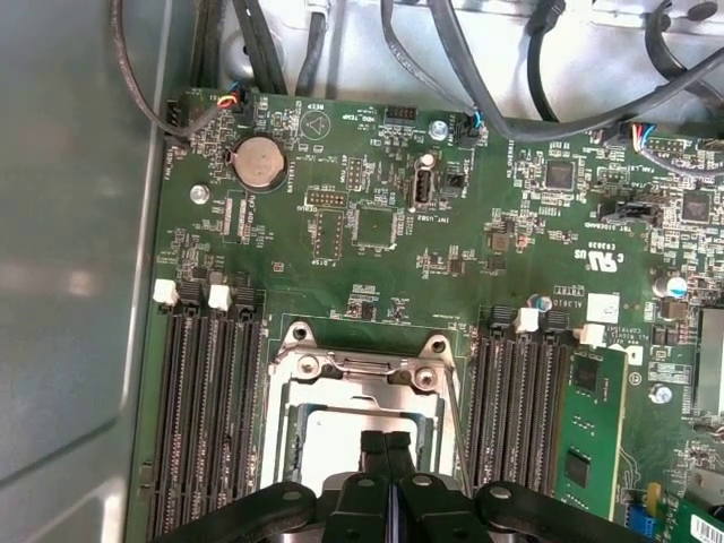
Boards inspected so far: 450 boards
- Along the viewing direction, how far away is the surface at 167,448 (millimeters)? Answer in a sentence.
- The camera sees the surface at 167,448 at a depth of 177 millimeters.
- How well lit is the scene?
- Brightly lit, with some glare on metal
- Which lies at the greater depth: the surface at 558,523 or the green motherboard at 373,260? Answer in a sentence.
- Comparing the green motherboard at 373,260 and the surface at 558,523, the more distant object is the green motherboard at 373,260.
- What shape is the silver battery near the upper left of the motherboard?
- It is round and flat, like a coin.
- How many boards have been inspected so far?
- 450 boards
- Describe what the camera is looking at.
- The camera looks down on a green motherboard inside a metal case, with a metal CPU socket near the bottom middle and dark memory slots on both sides of it. Black cables run across the top, and a black gripper reaches in from the bottom edge. A small green card is fitted in a slot on the right.
